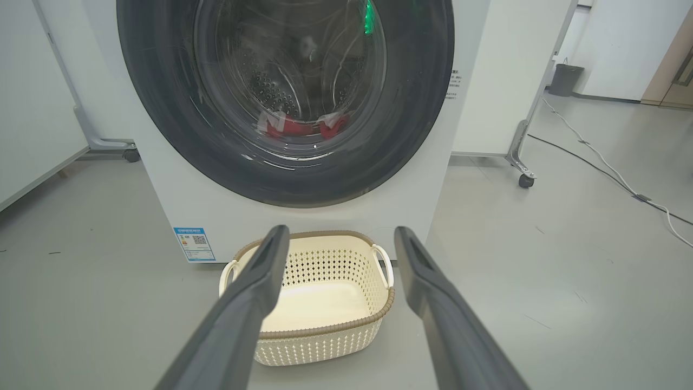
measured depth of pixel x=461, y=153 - 1.16 metres
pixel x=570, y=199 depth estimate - 1.02 metres
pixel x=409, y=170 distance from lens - 0.52 metres
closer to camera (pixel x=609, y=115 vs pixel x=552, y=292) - pixel x=552, y=292
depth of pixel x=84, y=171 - 1.04 metres
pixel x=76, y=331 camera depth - 0.51 metres
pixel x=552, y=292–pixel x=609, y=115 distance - 2.54 metres
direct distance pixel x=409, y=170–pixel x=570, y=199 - 0.91 metres
